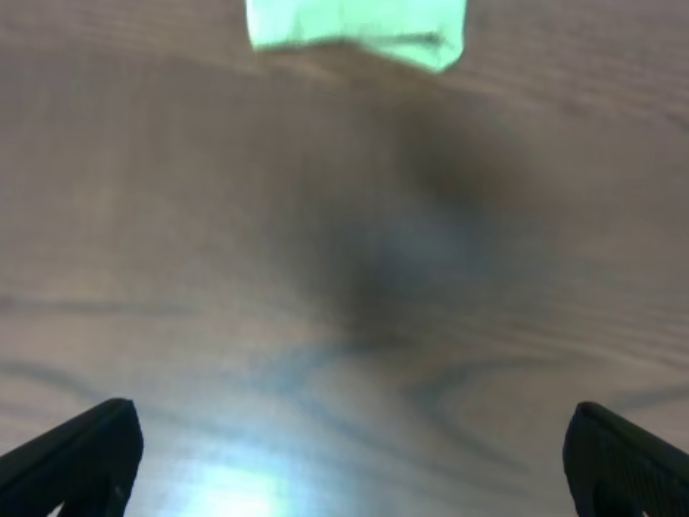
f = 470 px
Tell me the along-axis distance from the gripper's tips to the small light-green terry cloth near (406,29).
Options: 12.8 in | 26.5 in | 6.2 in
12.8 in
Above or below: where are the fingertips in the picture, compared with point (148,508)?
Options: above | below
above
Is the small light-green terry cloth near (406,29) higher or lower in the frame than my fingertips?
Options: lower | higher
higher
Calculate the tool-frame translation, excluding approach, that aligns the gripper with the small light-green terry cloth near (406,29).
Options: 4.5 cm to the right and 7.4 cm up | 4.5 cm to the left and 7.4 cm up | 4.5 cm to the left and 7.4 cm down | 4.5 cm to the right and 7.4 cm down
4.5 cm to the right and 7.4 cm up
